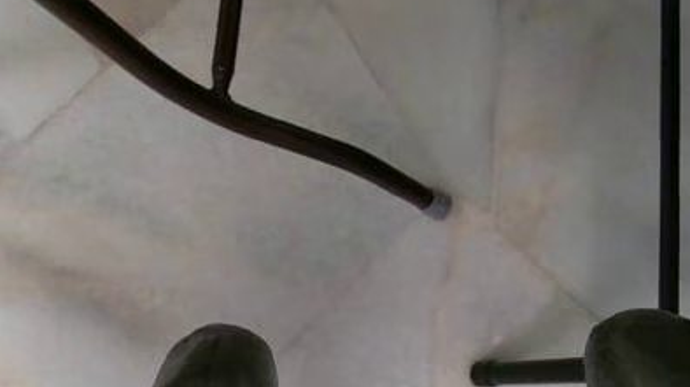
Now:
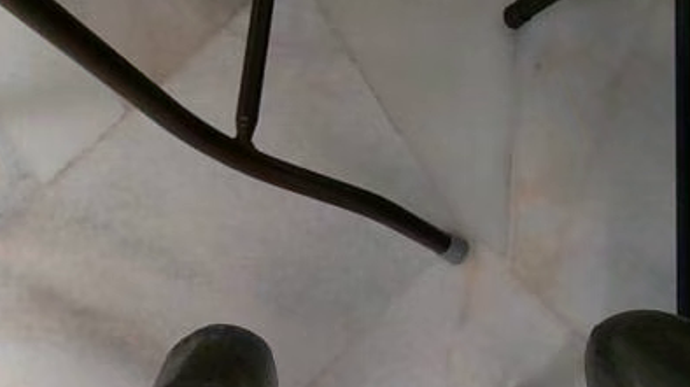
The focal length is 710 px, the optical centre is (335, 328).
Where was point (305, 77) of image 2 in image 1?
[285, 30]
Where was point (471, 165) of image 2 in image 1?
[455, 119]
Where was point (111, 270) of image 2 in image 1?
[89, 229]
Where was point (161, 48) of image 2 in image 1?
[137, 0]
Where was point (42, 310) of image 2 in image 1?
[20, 271]
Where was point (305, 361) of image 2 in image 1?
[288, 320]
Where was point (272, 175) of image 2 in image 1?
[253, 131]
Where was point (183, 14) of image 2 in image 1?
out of view
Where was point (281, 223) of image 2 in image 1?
[261, 180]
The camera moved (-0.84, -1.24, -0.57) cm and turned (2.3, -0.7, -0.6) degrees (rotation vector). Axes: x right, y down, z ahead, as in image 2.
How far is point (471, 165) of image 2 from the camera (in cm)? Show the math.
Same point in image 1: (455, 119)
Lens distortion: small
Without the rotation = (455, 119) rotated by (-2.3, 0.7, 0.6) degrees = (465, 151)
Shift in y = 151 − 165 = -14 px
Pixels from centre = 151 − 328 = -177 px
Depth = (focal length × move down − pixels from centre × move ahead) ÷ shift = (710 × (-1.24) − (-177) × (-0.57)) ÷ (-14) = (-880.4 − 100.89) ÷ (-14) = -981.29 ÷ (-14) = 70.1 cm
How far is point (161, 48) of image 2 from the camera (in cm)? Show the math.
Same point in image 1: (137, 0)
Lens distortion: small
Without the rotation = (137, 0) rotated by (-2.3, 0.7, 0.6) degrees = (153, 33)
Shift in y = 33 − 48 = -15 px
Pixels from centre = 33 − 328 = -295 px
Depth = (focal length × move down − pixels from centre × move ahead) ÷ shift = (710 × (-1.24) − (-295) × (-0.57)) ÷ (-15) = (-880.4 − 168.15) ÷ (-15) = -1048.55 ÷ (-15) = 69.9 cm
